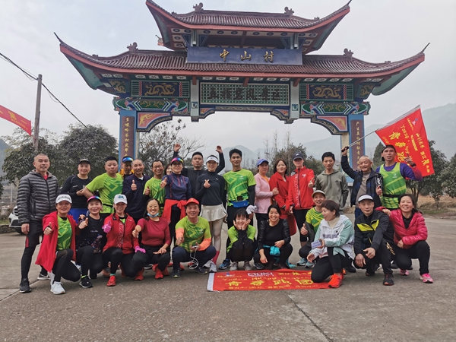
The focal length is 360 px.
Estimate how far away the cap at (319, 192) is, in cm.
496.0
